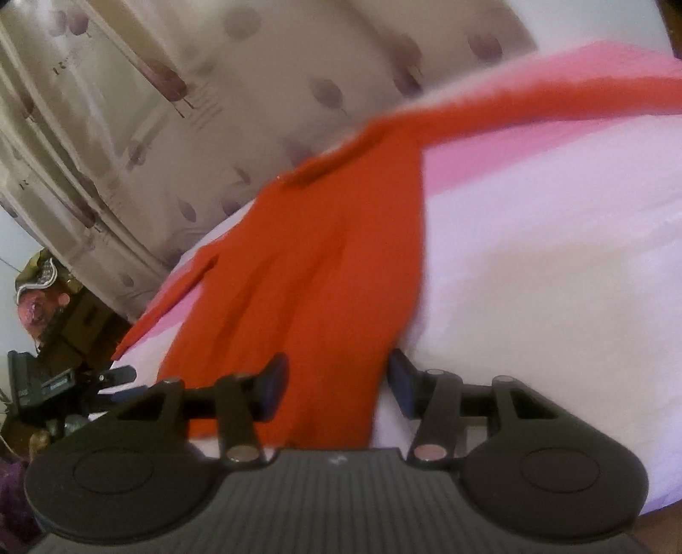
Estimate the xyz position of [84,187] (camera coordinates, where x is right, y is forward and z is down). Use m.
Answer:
(-0.756, 0.659, -0.296)

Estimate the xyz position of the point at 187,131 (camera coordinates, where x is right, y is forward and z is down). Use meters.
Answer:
(-0.358, 0.599, -0.360)

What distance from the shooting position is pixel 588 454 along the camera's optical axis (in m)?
0.045

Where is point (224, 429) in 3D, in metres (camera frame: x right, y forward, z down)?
(-0.027, 0.064, 0.032)

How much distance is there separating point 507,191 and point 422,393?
151 millimetres

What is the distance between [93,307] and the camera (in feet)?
3.145

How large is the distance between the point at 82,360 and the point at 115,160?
2.490 feet

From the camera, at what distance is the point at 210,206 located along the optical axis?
0.736 m

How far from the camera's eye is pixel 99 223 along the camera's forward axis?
2.433 ft

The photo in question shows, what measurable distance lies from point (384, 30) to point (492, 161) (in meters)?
0.402

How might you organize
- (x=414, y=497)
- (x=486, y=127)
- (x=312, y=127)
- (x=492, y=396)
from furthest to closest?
(x=312, y=127) > (x=486, y=127) > (x=492, y=396) > (x=414, y=497)

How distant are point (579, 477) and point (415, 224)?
18.1 centimetres

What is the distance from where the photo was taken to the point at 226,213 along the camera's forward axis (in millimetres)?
744

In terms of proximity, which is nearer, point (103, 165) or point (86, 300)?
point (103, 165)

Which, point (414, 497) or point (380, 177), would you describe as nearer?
point (414, 497)

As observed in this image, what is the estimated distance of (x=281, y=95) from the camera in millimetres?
527

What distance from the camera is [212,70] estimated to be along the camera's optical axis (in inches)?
19.64

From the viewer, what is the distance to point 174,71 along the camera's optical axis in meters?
0.483

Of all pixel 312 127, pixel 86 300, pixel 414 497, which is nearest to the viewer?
pixel 414 497

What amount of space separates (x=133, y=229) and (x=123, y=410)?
0.916 m

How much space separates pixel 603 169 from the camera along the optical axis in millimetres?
133

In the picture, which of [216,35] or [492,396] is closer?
[492,396]

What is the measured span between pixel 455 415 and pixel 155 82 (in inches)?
29.08
